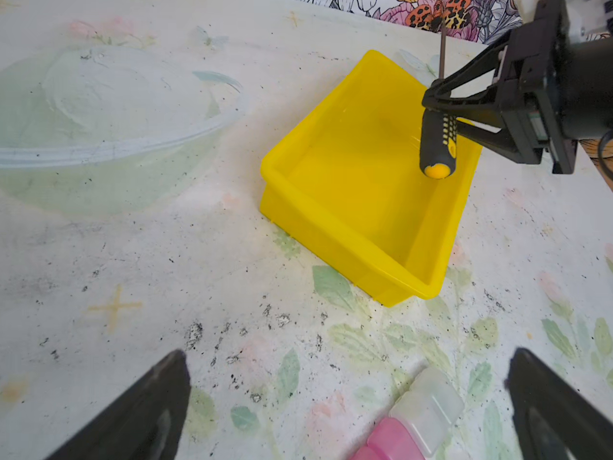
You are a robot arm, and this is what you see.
What's the fingertip-to-target distance if the target is the bin at <349, 252> in cm? Roughly is fine. Format: JSON
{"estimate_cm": 16}
With 9 cm more along my pointing direction, would I still be short of the screwdriver at <436, 140>? Format: JSON
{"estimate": true}
Operator question: how far should I jog the arm left/right and up/down to center on the screwdriver at <436, 140> in cm? Roughly is fine. Format: JSON Use signs: + is right and down.
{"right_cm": 6, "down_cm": -1}
